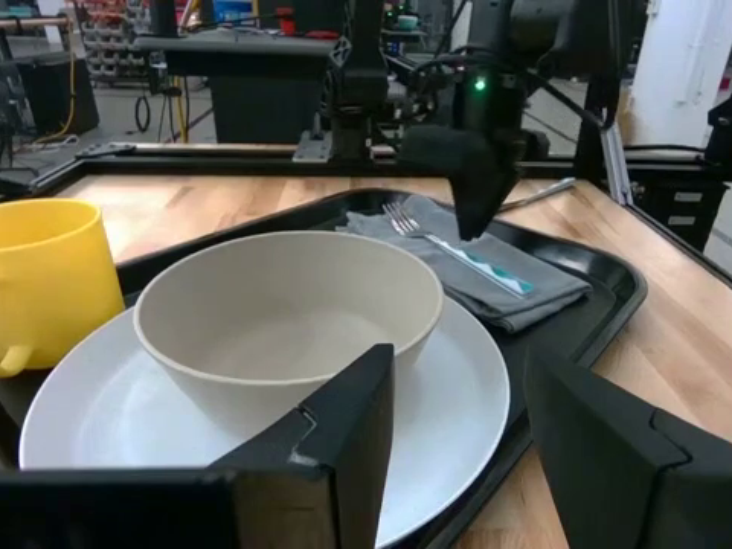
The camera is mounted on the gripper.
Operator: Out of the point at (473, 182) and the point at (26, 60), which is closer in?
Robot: point at (473, 182)
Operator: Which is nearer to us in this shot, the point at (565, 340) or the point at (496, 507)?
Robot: point at (496, 507)
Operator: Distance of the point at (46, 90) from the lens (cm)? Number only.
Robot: 381.9
